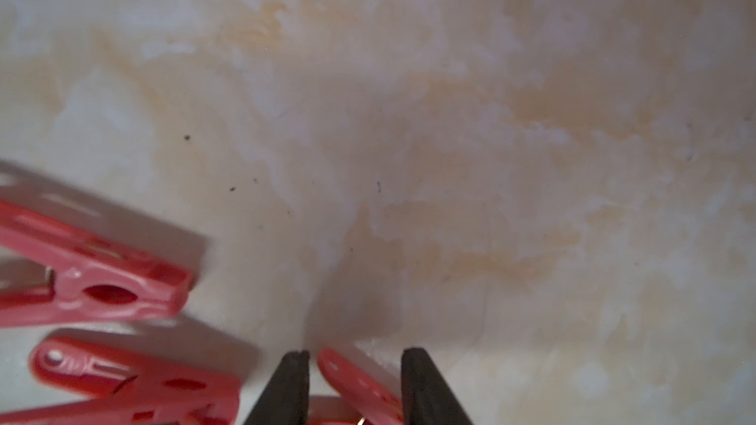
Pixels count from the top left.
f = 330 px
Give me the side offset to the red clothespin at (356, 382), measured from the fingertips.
0.3 centimeters to the left
